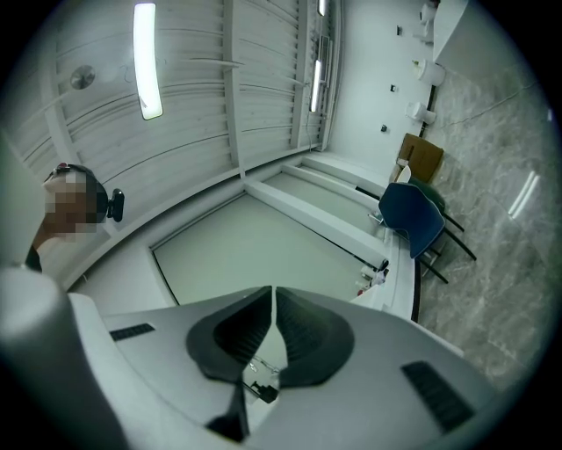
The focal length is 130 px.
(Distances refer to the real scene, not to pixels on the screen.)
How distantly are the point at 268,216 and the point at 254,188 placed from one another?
51.2 centimetres

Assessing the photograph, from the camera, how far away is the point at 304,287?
3.512 ft

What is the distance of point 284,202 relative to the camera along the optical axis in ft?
5.43

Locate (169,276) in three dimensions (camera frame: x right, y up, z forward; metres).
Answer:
(-1.032, -0.517, 1.034)

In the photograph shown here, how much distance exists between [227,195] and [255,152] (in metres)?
1.01

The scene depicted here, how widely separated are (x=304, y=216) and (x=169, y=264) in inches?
61.96

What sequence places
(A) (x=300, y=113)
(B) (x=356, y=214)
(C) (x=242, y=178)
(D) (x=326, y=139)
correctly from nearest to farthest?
(B) (x=356, y=214) < (C) (x=242, y=178) < (A) (x=300, y=113) < (D) (x=326, y=139)

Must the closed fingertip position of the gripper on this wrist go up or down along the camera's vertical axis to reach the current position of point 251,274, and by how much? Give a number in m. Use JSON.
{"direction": "down", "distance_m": 0.411}

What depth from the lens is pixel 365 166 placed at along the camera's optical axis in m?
3.02

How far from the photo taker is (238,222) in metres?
1.60

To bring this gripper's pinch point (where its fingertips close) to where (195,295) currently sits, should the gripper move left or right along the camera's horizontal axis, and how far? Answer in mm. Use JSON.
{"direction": "left", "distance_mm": 685}

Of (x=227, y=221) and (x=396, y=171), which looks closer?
(x=227, y=221)

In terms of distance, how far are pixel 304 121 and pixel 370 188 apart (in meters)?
2.10

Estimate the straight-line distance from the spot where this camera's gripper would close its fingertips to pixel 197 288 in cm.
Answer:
124.1

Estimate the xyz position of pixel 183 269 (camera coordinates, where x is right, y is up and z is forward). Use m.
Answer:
(-0.903, -0.453, 1.109)

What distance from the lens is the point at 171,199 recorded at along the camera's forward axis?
1306 millimetres

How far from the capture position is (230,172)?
180.8 cm

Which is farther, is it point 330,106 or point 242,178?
point 330,106

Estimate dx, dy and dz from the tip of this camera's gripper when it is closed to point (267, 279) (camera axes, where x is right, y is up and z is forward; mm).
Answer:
(-72, -446, 1006)

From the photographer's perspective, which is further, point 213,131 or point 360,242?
point 213,131

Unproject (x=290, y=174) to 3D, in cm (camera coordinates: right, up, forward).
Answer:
(27.0, 95.1, 249.8)

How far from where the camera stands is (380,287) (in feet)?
1.37

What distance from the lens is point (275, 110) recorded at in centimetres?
200.3

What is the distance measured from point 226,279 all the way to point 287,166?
220.4cm

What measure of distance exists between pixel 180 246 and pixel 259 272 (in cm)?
94.9

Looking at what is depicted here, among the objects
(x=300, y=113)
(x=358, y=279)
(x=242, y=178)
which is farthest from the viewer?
(x=300, y=113)

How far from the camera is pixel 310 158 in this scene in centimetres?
287.9
